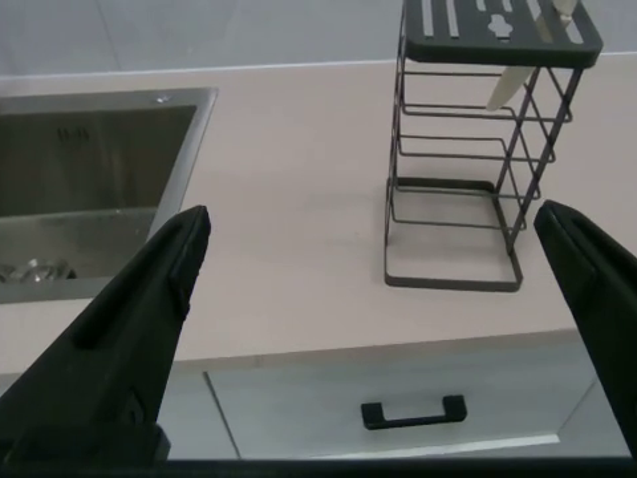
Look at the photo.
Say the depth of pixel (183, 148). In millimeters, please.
569 mm

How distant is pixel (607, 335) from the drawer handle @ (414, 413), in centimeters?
39 cm

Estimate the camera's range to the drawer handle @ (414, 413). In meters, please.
0.44 m

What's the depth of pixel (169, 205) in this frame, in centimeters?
48 cm

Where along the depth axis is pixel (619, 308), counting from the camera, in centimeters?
9 cm

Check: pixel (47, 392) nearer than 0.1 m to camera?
Yes

